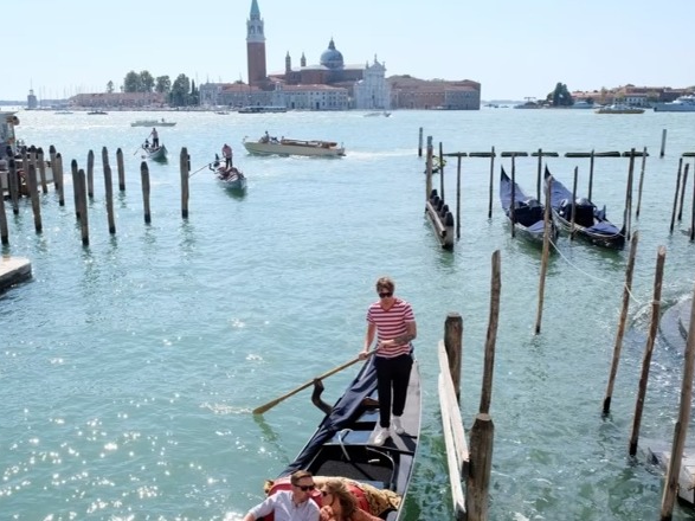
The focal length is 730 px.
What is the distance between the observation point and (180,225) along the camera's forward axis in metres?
20.4

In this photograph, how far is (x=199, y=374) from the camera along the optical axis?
9039mm

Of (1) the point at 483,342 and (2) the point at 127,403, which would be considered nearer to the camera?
(2) the point at 127,403

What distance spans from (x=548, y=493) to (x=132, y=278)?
9837 mm

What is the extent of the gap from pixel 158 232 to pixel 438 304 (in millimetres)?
9587

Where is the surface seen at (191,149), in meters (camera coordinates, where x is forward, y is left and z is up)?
(55.16, 11.96, 8.47)

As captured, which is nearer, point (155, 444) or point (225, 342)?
point (155, 444)

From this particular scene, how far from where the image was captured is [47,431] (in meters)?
7.37

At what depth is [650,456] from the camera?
6777mm

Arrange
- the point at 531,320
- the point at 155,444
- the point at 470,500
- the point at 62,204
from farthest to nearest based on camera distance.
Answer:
1. the point at 62,204
2. the point at 531,320
3. the point at 155,444
4. the point at 470,500

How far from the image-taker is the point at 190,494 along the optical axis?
631 centimetres

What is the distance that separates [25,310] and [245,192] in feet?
54.9

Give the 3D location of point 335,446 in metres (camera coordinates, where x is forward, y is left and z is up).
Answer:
(5.85, 0.10, -1.50)

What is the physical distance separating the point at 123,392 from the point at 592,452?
512 centimetres

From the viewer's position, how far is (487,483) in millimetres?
4738

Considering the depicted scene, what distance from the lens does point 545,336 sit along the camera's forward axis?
1048 centimetres

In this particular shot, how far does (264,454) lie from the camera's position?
23.3ft

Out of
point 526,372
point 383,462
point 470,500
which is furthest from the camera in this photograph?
point 526,372

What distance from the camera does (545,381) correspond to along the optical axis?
8.80 meters

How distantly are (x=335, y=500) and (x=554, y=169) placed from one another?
3627 centimetres

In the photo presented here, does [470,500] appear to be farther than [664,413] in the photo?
No

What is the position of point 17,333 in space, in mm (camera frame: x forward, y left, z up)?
(10308, 4780, -1055)

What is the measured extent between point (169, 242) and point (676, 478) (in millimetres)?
14377
